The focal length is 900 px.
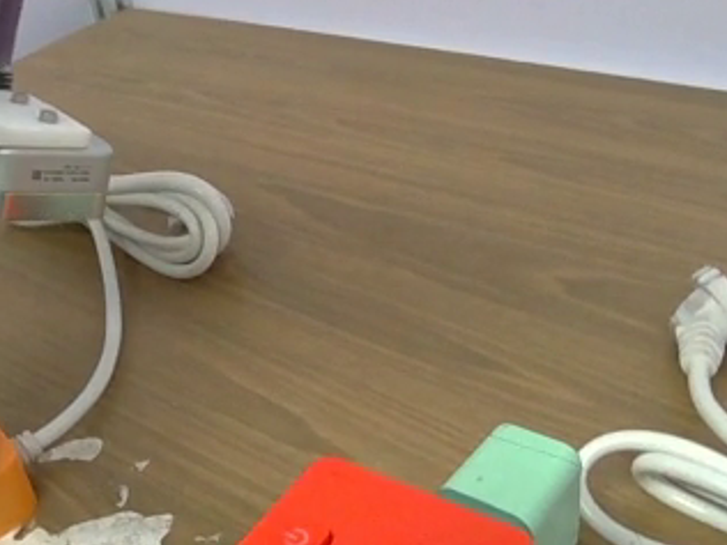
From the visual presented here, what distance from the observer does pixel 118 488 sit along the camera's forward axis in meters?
0.34

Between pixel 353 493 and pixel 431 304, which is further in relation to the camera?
pixel 431 304

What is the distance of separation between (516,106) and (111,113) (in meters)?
0.28

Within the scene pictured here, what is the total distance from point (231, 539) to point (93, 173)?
0.463 feet

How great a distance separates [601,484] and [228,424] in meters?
0.14

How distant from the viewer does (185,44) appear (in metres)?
0.75

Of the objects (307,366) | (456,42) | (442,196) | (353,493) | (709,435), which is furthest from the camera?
(456,42)

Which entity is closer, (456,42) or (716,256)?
(716,256)

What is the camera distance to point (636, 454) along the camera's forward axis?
346 mm

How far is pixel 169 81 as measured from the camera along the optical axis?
685 millimetres

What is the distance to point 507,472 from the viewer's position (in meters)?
0.24

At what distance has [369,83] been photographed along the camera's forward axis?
0.64 m

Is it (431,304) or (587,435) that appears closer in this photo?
(587,435)

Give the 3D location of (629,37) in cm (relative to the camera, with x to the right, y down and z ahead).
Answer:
(17.0, -15.2, 62.9)

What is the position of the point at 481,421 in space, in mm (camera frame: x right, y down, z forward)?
(46, 59, 364)

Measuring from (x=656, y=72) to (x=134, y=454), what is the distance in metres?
0.44

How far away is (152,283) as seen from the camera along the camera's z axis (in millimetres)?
458

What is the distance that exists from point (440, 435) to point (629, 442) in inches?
2.89

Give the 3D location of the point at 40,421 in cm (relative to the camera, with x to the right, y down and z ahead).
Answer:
(-14.1, 6.5, 37.6)

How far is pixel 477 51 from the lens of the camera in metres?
0.70

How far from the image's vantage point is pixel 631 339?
15.79 inches

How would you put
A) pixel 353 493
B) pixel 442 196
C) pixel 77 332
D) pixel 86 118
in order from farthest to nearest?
1. pixel 86 118
2. pixel 442 196
3. pixel 77 332
4. pixel 353 493

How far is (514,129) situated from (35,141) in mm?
367
